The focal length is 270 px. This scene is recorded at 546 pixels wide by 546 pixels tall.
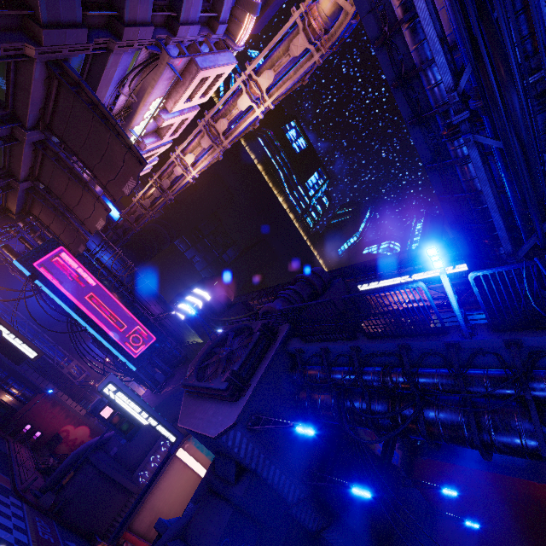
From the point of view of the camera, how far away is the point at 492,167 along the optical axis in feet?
32.0

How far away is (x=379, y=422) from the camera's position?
10.7m

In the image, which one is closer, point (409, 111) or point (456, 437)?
point (456, 437)

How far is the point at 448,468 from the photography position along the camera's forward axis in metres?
22.8

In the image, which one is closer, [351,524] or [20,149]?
[20,149]

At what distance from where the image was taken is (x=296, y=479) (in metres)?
12.6

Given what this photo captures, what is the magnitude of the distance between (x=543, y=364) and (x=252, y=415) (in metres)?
10.1

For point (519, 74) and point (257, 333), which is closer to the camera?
point (519, 74)

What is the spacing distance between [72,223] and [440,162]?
67.7 ft

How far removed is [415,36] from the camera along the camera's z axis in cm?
881

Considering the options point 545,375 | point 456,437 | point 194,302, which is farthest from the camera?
point 194,302

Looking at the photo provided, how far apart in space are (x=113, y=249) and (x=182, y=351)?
1336 cm

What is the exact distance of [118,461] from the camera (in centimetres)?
2441

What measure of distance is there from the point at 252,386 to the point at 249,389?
179 mm

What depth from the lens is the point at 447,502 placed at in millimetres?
21188

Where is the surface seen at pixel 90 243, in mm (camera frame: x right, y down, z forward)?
(-16836, -2721, 25234)

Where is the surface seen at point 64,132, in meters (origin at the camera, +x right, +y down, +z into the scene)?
(-9.22, -6.20, 12.07)

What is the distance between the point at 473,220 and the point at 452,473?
72.5ft

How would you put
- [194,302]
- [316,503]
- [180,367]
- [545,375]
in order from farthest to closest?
1. [194,302]
2. [180,367]
3. [316,503]
4. [545,375]

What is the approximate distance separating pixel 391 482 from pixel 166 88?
2774cm

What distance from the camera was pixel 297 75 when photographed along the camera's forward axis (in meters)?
16.4

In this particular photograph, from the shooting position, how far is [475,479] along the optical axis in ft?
69.7

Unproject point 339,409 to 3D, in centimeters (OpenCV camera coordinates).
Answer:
(292, 594, 1192)
